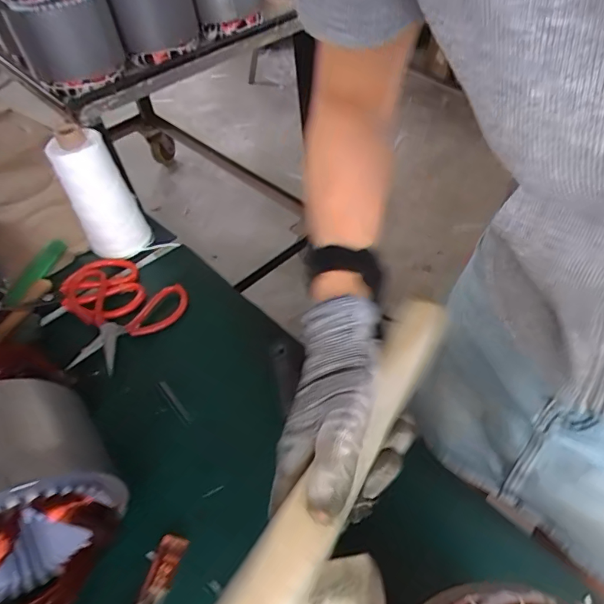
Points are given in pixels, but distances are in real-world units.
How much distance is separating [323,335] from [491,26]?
185 mm

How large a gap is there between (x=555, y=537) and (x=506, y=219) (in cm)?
38.6

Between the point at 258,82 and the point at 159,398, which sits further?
the point at 258,82

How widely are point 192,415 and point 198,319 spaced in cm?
12.0

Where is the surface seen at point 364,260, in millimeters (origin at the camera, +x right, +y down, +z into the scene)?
(46, -30, 344)

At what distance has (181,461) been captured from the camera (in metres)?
0.515

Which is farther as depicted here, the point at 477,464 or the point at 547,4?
the point at 477,464

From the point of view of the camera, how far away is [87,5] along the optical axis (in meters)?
0.854

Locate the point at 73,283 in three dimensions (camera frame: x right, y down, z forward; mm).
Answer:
(-286, -22, 604)

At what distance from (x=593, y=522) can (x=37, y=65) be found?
111.9 centimetres

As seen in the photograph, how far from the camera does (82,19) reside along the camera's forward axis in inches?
33.89

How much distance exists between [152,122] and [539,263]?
219.6 centimetres

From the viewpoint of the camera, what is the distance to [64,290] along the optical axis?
0.600 meters

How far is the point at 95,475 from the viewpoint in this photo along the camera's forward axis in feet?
1.170

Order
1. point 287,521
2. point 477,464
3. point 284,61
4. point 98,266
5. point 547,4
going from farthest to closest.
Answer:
point 284,61, point 98,266, point 477,464, point 287,521, point 547,4

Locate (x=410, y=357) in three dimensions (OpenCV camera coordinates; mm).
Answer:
(77, 40, 325)

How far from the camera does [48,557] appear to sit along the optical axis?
381 millimetres

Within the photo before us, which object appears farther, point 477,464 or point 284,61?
point 284,61

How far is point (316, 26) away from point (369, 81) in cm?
6.9

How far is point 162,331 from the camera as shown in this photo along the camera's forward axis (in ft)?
1.883

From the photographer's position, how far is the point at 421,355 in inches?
12.82

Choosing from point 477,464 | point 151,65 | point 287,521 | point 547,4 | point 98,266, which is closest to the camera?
point 547,4

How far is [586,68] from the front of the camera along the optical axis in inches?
6.92
